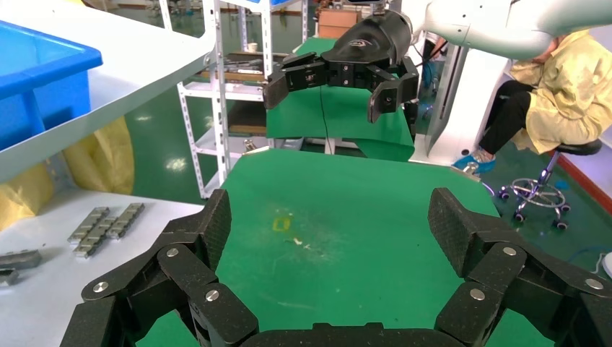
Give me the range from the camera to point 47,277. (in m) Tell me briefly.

In this image, the depth of point 47,277 is roughly 0.612 m.

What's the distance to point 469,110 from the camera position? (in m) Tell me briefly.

Relative to the camera, point 469,110 sits at a depth of 2.021 m.

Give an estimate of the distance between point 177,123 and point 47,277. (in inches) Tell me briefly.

The actual distance between point 177,123 and point 47,277 is close to 93.7 in.

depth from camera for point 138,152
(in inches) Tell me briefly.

Measured from the camera, point 138,152 is 94.3 in away.

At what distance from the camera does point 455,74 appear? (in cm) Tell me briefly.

Looking through the camera, point 455,74 is about 197.0 cm away.

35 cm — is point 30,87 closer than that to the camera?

Yes

